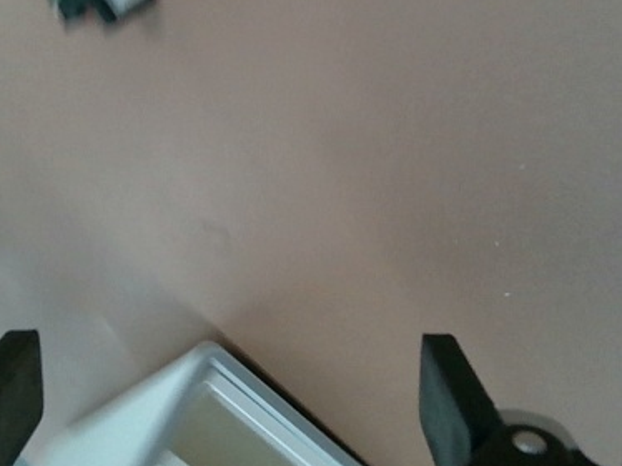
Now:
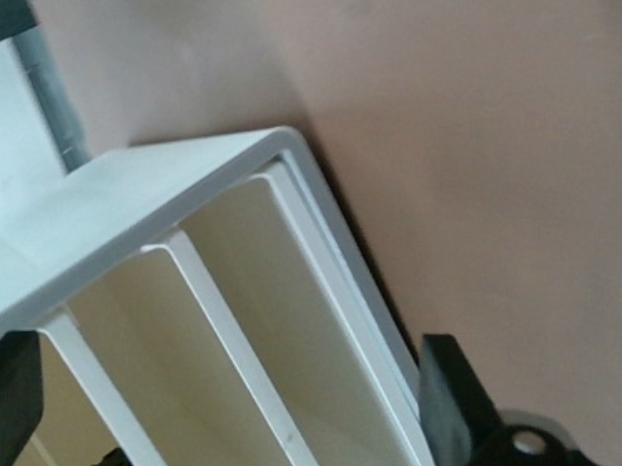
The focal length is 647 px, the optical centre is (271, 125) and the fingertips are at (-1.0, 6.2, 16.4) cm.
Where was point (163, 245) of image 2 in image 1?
out of view
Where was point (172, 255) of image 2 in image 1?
out of view
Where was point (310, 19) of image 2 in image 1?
[193, 266]
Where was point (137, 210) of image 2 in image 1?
[130, 455]
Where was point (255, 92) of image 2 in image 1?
[171, 328]
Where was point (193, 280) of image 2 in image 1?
out of view
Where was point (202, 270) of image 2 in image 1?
out of view
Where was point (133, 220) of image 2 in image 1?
[127, 463]
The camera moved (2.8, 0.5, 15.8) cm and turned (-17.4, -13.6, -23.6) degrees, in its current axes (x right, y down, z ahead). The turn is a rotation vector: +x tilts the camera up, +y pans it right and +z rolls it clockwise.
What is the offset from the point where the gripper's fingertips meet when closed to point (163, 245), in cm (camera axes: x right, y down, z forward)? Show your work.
Match in image 1: out of view, so can't triangulate
Depth by eye ≈ 32.2 cm
Right of the camera = (x − centre x) × depth ÷ focal length = (163 − 271) × 32.2 ÷ 647 = -5.4 cm
Down from the camera = (y − centre y) × depth ÷ focal length = (245 − 125) × 32.2 ÷ 647 = 6.0 cm
From the fingertips = (right, down, depth) − fingertips = (-5.4, 6.0, 32.2) − (-1.0, 6.2, 16.4) = (-4.4, -0.2, 15.8) cm
Would the fingertips close on that exact spot? no
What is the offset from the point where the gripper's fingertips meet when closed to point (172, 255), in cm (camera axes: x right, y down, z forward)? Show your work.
Match in image 1: out of view, so can't triangulate
Depth by eye ≈ 32.9 cm
Right of the camera = (x − centre x) × depth ÷ focal length = (172 − 271) × 32.9 ÷ 647 = -5.0 cm
Down from the camera = (y − centre y) × depth ÷ focal length = (255 − 125) × 32.9 ÷ 647 = 6.6 cm
From the fingertips = (right, down, depth) − fingertips = (-5.0, 6.6, 32.9) − (-1.0, 6.2, 16.4) = (-4.0, 0.4, 16.5) cm
Would the fingertips close on that exact spot? no
